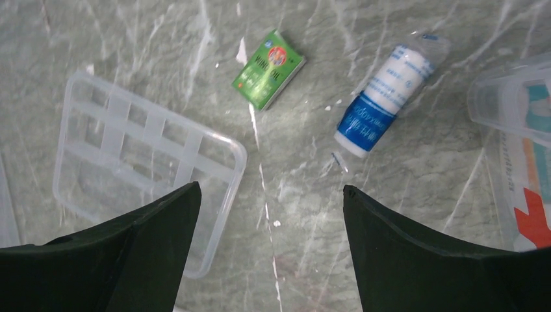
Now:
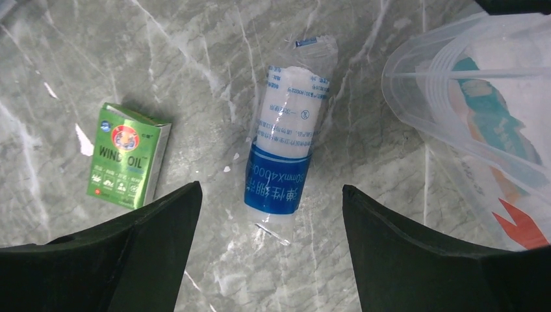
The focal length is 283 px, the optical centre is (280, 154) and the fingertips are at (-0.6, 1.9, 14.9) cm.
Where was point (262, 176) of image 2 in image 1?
[359, 114]
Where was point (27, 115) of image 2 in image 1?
[215, 20]
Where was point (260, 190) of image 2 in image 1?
[353, 124]
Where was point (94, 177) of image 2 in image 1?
[243, 75]
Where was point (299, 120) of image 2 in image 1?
[403, 86]
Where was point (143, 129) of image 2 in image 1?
[292, 55]
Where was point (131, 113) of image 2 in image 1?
[286, 42]
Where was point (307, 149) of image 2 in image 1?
[397, 110]
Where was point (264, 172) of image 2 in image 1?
[362, 112]
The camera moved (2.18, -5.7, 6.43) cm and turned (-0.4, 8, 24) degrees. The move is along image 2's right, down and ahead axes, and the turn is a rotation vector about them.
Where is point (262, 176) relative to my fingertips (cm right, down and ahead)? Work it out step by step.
Same point in image 1: (359, 114)
Lens distortion: small
With the camera's turn undone = (359, 114) rotated by (0.4, -8, -24) degrees = (296, 93)
Shift in y = 93 - 176 = -83 px
Pixels from centre = 93 - 154 = -61 px
Depth = (focal length × move down - pixels from centre × move ahead) / shift = (283 × (-5.7) - (-61) × 6.43) / (-83) = (-1613.1 - (-392.23)) / (-83) = -1220.87 / (-83) = 14.7 cm
Right of the camera = (x - centre x) × depth / focal length = (262 - 280) × 14.7 / 283 = -0.9 cm
Down from the camera = (y - centre y) × depth / focal length = (176 - 154) × 14.7 / 283 = 1.1 cm
Offset = (right, down, depth) - fingertips = (-0.9, 1.1, 14.7) - (-0.6, 1.9, 14.9) = (-0.3, -0.8, -0.2) cm
Between the fingers? yes
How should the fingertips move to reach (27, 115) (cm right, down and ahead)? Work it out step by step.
Same point in image 1: (215, 20)
Lens distortion: small
With the camera's turn undone = (215, 20) rotated by (0.4, -8, -24) degrees = (119, 59)
Shift in x = 119 - 27 = 92 px
Pixels from centre = 119 - 280 = -161 px
Depth = (focal length × move right - pixels from centre × move ahead) / shift = (283 × 2.18 - (-161) × 6.43) / 92 = (616.94 - (-1035.23)) / 92 = 1652.17 / 92 = 18.0 cm
Right of the camera ≈ -16.3 cm
Down from the camera ≈ -2.5 cm
Offset = (right, down, depth) - fingertips = (-16.3, -2.5, 18.0) - (-0.6, 1.9, 14.9) = (-15.7, -4.4, 3.1) cm
Between the fingers? no
